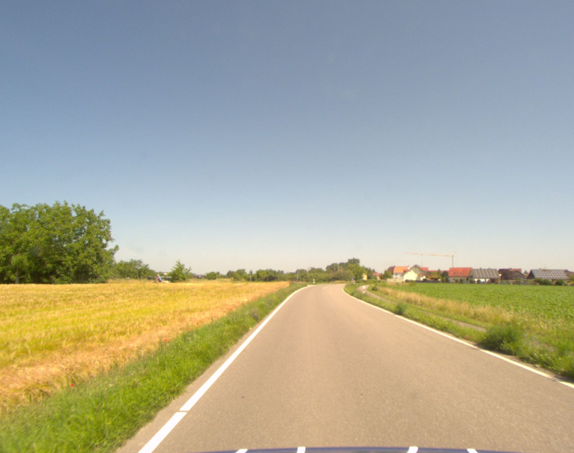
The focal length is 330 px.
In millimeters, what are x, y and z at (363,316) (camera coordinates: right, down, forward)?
(3398, 4007, 14088)

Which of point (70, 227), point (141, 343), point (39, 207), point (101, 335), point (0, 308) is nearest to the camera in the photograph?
point (141, 343)

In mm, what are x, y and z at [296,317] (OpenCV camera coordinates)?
(424, 3875, 13521)

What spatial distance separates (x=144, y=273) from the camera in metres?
69.8

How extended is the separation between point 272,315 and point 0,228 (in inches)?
1616

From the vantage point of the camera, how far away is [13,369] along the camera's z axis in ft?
20.2

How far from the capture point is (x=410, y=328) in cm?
1081

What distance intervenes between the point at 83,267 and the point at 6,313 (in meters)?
26.8

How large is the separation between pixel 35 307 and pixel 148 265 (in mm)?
54206

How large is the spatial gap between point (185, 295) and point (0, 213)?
25548 mm

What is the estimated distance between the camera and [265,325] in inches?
441

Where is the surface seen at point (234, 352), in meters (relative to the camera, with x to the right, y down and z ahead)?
(-1.20, 2.89, 7.26)

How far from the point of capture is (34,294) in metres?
27.4

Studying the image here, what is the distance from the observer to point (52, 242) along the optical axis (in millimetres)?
39165

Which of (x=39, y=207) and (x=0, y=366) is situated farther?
(x=39, y=207)

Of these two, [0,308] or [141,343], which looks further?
[0,308]

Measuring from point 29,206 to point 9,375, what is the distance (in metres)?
45.6

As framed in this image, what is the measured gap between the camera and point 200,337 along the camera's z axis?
777cm

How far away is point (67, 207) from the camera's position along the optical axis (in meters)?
41.9

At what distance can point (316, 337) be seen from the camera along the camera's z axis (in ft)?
28.8

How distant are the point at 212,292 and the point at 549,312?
3045 cm

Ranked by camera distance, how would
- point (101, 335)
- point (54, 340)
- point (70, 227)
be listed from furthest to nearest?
point (70, 227) > point (101, 335) > point (54, 340)

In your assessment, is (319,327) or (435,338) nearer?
(435,338)
